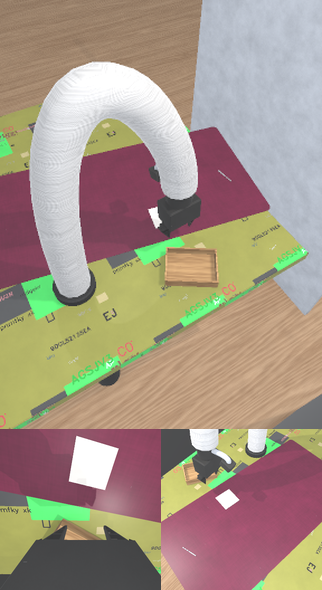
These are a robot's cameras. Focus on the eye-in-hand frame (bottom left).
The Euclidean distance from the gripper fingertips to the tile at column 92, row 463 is 0.094 m.
